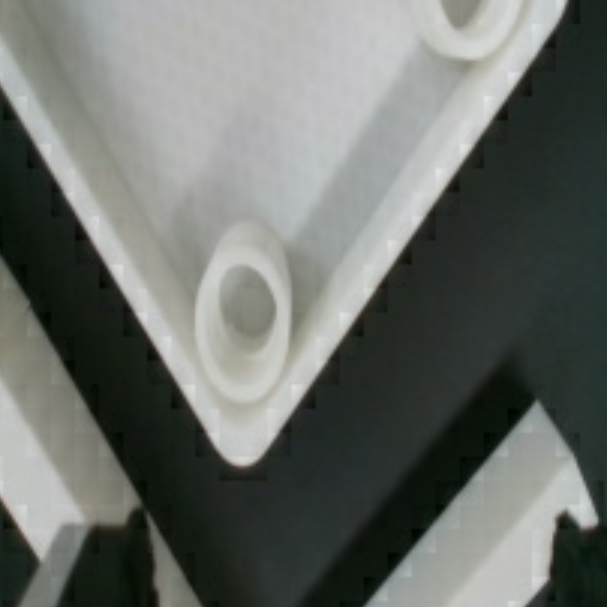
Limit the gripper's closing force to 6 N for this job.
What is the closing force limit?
6 N
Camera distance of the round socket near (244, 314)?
193 millimeters
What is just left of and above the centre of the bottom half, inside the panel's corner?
It is a white, hollow round post that looks like a socket.
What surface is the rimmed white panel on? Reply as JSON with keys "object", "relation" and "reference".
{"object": "rimmed white panel", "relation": "on", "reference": "dark surface"}
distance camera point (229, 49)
177 millimeters
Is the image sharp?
No, it looks soft and low-resolution, with blocky compression marks along the edges.
